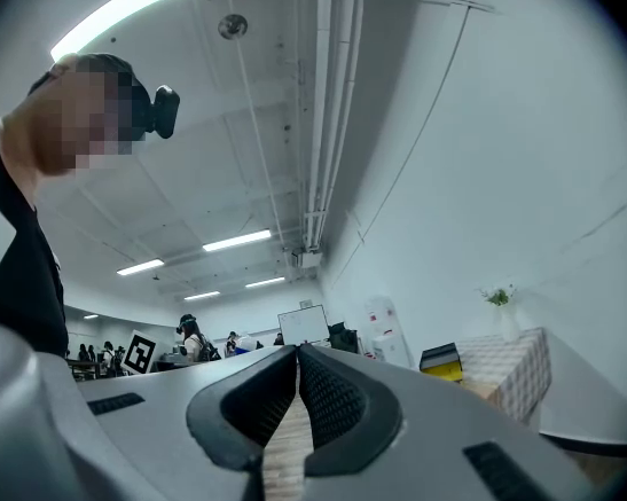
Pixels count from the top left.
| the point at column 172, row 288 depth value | 455.6cm |
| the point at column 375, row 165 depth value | 174.2cm |
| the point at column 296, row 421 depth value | 173.2cm |
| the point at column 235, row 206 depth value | 316.6cm |
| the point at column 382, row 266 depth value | 206.1cm |
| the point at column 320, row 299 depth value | 538.0cm |
